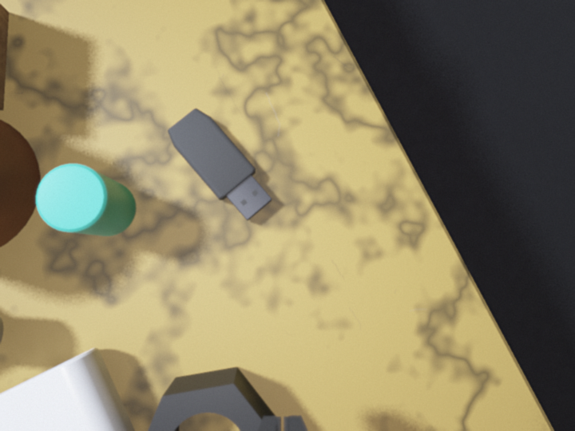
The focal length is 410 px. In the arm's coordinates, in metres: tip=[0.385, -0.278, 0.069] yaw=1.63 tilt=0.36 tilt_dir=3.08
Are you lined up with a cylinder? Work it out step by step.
Cylinder: at (85, 202)
Where the gripper would land: (276, 377)
Error right in the picture: about -0.056 m
Error up in the picture: about 0.061 m
Picture right, in the arm's axes = (cos(yaw), sin(yaw)) = (cos(1.63), sin(1.63)) = (-0.059, 0.998)
Picture up, in the arm's axes = (-sin(yaw), cos(yaw)) = (-0.998, -0.059)
Move = error right * picture right + error up * picture up = -0.056 * (-0.059, 0.998) + 0.061 * (-0.998, -0.059) = (-0.058, -0.059) m
Target = tip + move = (0.385, -0.278) + (-0.058, -0.059) = (0.327, -0.337) m
Distance to move = sqrt((-0.058)^2 + (-0.059)^2) = 0.083 m
Lined up (within 0.02 m)? 0.083 >= 0.02, so no
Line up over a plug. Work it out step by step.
Plug: at (218, 162)
Where the gripper would land: (276, 377)
Error right in the picture: about -0.019 m
Error up in the picture: about 0.078 m
Picture right, in the arm's axes = (cos(yaw), sin(yaw)) = (cos(1.63), sin(1.63)) = (-0.059, 0.998)
Picture up, in the arm's axes = (-sin(yaw), cos(yaw)) = (-0.998, -0.059)
Move = error right * picture right + error up * picture up = -0.019 * (-0.059, 0.998) + 0.078 * (-0.998, -0.059) = (-0.077, -0.024) m
Target = tip + move = (0.385, -0.278) + (-0.077, -0.024) = (0.308, -0.302) m
Distance to move = sqrt((-0.077)^2 + (-0.024)^2) = 0.081 m
Lined up before moving (within 0.02 m)? 0.081 >= 0.02, so no
